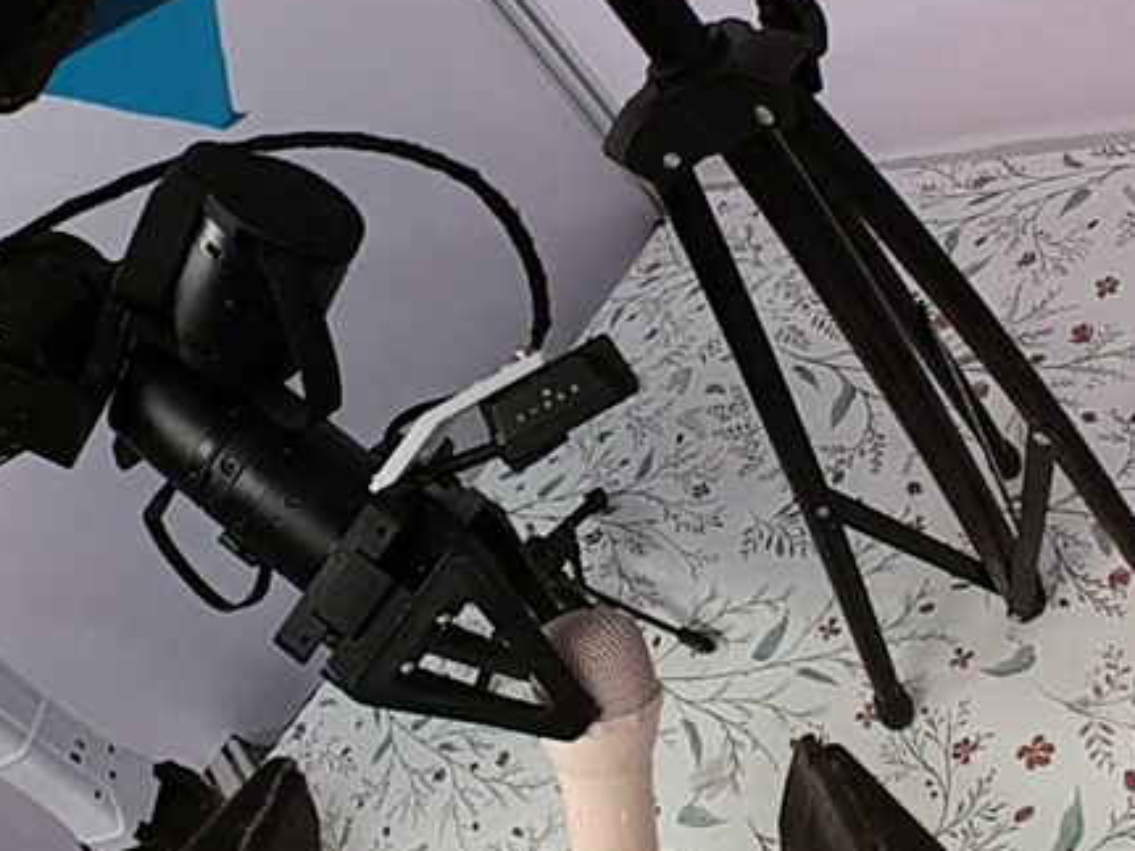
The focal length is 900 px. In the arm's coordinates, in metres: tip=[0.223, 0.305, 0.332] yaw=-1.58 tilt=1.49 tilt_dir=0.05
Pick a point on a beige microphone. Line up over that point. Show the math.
Beige microphone: at (604, 770)
Where the gripper would land: below the image
Error right in the image ≈ -0.101 m
Error up in the image ≈ 0.119 m
Image right, in the arm's axes = (cos(yaw), sin(yaw)) = (cos(-1.58), sin(-1.58)) = (-0.009, -1.000)
Image up, in the arm's axes = (-sin(yaw), cos(yaw)) = (1.000, -0.009)
Move = error right × image right + error up × image up = -0.101 × (-0.009, -1.000) + 0.119 × (1.000, -0.009) = (0.120, 0.100) m
Goal = tip + move = (0.223, 0.305) + (0.120, 0.100) = (0.343, 0.405) m
Distance to move = √(0.120² + 0.100²) = 0.156 m
Lined up already (within 0.02 m)? 0.156 ≥ 0.02, so no
